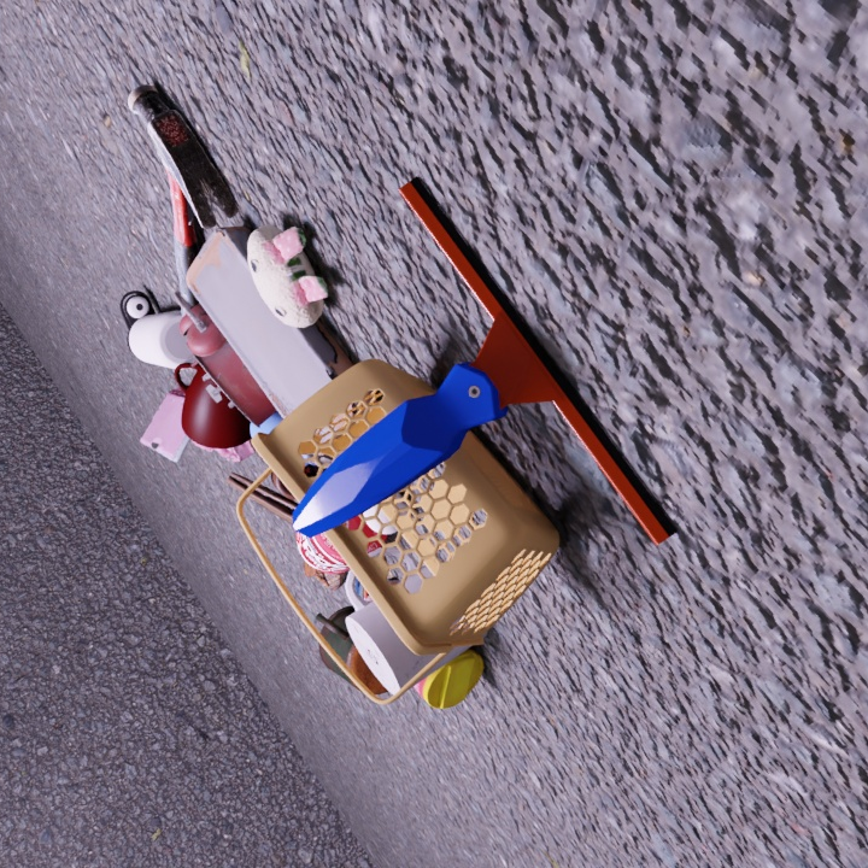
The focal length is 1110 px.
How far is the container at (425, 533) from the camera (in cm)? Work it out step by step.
Endpoints: (257, 433), (471, 688)
Physical size ≈ 22.4 cm
Size in the image = √((471 − 257)² + (688 − 433)²) = 333 px
Distance = focal length × physical size / size in the image = 1110 × 22.4 / 333 = 74.7 cm
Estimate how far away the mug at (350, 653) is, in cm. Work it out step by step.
Endpoints: (339, 609), (375, 696)
Physical size ≈ 10.8 cm
Size in the image = √((375 − 339)² + (696 − 609)²) = 94 px
Distance = focal length × physical size / size in the image = 1110 × 10.8 / 94 = 127.5 cm
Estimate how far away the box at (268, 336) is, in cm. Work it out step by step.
Endpoints: (208, 238), (319, 388)
Physical size ≈ 16.5 cm
Size in the image = √((319 − 208)² + (388 − 238)²) = 187 px
Distance = focal length × physical size / size in the image = 1110 × 16.5 / 187 = 97.9 cm
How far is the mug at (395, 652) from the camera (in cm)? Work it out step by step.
Endpoints: (351, 572), (470, 649)
Physical size ≈ 12.8 cm
Size in the image = √((470 − 351)² + (649 − 572)²) = 142 px
Distance = focal length × physical size / size in the image = 1110 × 12.8 / 142 = 100.1 cm
